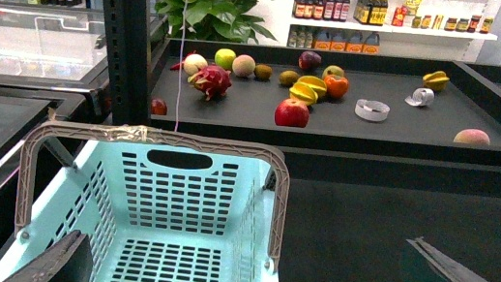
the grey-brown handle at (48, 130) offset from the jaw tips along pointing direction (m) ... 0.308
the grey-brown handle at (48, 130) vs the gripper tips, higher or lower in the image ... higher
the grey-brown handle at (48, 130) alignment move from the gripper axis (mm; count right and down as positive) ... -181, 97
